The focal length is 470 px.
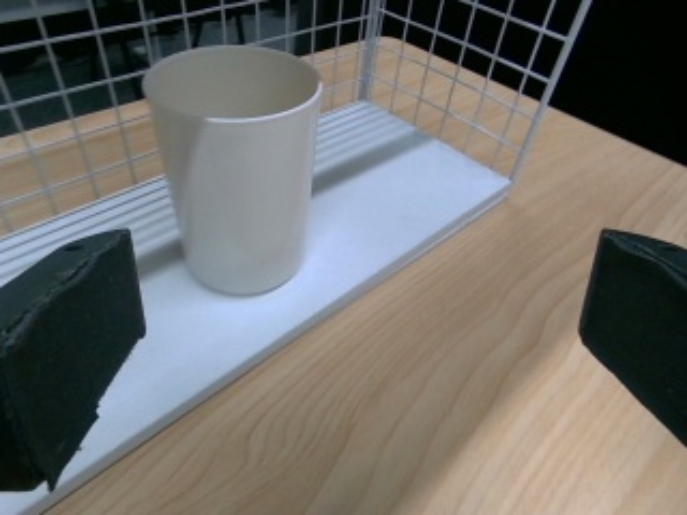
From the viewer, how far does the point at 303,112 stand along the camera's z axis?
181 mm

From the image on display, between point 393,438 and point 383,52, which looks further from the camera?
point 383,52

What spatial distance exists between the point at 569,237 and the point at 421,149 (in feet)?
0.41

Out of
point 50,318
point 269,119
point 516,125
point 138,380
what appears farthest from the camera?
point 516,125

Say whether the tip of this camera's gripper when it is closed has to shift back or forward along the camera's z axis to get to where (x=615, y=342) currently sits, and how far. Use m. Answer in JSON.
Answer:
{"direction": "back", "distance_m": 0.030}

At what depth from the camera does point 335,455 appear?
0.20 meters

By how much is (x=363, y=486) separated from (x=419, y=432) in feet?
0.12

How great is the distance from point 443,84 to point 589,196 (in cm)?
20.6

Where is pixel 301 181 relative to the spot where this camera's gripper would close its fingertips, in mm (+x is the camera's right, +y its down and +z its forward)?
(-25, -36, 96)

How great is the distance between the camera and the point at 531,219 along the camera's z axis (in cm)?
34.4

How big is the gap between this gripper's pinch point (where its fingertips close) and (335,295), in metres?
0.14

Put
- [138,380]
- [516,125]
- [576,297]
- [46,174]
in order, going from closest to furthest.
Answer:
1. [138,380]
2. [576,297]
3. [46,174]
4. [516,125]

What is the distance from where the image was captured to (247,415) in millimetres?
212

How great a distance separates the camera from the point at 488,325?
26.6 centimetres

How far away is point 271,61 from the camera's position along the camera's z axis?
0.706ft

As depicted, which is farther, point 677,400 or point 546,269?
point 546,269

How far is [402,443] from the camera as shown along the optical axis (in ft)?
0.69

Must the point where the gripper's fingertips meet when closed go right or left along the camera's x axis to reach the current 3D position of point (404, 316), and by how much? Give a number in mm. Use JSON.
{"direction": "right", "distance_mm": 28}

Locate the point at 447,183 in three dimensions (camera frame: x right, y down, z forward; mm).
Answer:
(74, -53, 334)

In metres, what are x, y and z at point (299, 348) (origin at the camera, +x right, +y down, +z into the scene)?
(-0.023, 0.047, 0.241)

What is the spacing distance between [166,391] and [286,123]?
0.12 m

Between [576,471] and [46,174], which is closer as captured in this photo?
[576,471]

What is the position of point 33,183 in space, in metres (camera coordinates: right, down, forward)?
(-0.215, -0.051, 0.314)

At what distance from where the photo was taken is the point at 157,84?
192 mm

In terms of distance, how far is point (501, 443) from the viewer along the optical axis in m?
0.22

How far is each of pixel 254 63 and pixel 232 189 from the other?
0.226 ft

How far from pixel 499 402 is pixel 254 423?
11.9 cm
